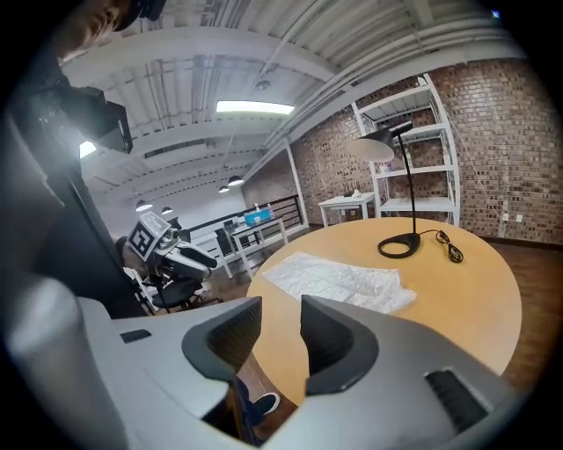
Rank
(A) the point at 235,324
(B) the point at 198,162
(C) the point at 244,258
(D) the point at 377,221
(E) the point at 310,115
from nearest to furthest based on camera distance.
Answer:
(A) the point at 235,324
(D) the point at 377,221
(C) the point at 244,258
(E) the point at 310,115
(B) the point at 198,162

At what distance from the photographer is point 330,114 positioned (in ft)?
6.61

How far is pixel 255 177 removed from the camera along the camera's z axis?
5.33 metres

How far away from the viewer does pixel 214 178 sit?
498.7 cm

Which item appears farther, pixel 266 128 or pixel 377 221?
pixel 266 128

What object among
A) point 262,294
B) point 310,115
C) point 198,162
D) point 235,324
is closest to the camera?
point 235,324

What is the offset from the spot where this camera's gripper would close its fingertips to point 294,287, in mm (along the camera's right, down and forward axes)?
(42, 147, 302)

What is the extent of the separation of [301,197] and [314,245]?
2.94 meters

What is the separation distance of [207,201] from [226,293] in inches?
180.51

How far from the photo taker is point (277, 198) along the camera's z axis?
4.48 m

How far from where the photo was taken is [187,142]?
2210 millimetres

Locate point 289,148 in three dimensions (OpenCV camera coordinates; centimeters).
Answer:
(16.8, -207.1, 322.0)

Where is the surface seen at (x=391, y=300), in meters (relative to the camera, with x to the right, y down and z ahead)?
(0.249, 0.171, 0.233)

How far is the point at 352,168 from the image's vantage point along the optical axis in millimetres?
2172

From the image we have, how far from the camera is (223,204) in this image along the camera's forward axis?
5219 mm

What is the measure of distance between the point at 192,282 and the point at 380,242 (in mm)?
1601

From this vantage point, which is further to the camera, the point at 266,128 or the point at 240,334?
the point at 266,128

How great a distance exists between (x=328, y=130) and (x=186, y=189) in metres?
5.54

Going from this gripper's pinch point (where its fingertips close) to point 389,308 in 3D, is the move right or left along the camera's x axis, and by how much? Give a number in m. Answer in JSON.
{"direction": "right", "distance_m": 0.239}

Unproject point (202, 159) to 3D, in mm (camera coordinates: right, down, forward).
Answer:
(-2483, -2071, 3444)

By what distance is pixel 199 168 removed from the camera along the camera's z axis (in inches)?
135.85

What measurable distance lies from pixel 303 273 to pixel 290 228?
3.19 metres

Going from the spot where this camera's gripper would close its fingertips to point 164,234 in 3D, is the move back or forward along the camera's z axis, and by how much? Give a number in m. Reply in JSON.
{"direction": "forward", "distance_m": 0.122}

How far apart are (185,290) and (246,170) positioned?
5.35 meters

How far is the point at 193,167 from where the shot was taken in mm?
3353

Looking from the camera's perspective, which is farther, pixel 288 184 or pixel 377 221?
pixel 288 184

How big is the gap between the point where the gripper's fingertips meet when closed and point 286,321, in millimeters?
262
